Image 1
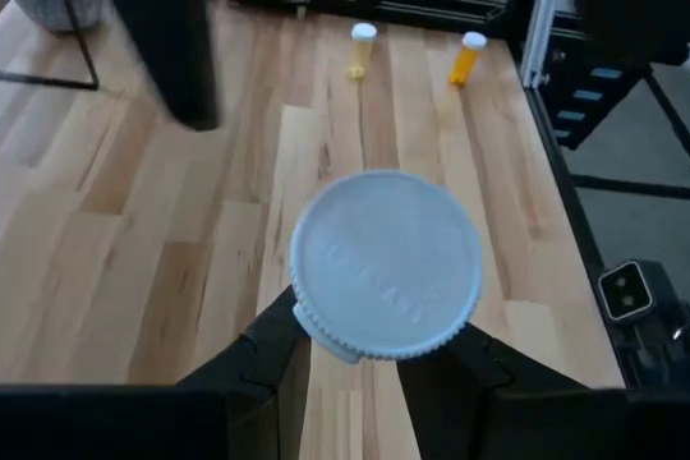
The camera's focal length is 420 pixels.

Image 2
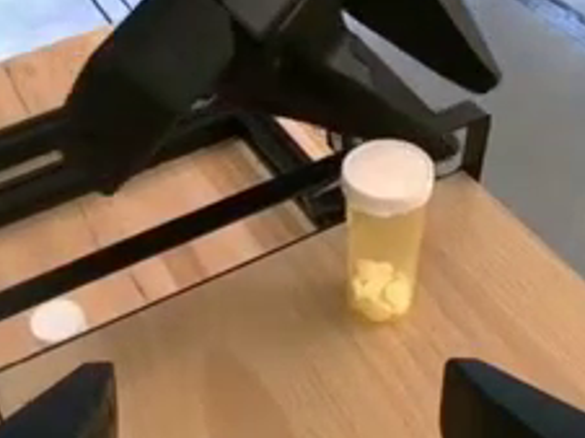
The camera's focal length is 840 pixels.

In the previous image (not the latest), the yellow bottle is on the right.
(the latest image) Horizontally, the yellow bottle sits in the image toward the right.
